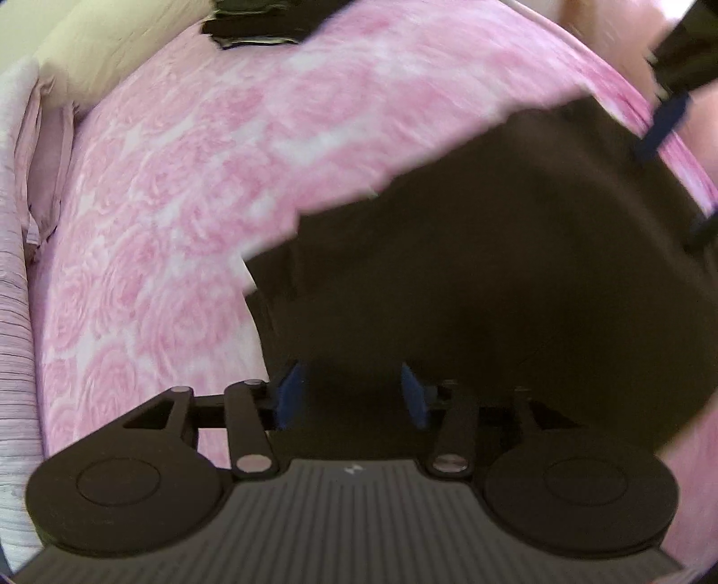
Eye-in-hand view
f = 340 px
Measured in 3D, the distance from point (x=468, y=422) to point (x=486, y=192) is 18.1 cm.
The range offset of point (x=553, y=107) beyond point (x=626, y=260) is 5.5 cm.
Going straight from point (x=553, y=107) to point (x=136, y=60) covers 89.8 cm.
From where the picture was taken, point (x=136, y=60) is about 55.3 cm away.
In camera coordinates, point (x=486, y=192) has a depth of 21.4 cm.
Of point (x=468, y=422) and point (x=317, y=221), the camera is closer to point (x=468, y=422).
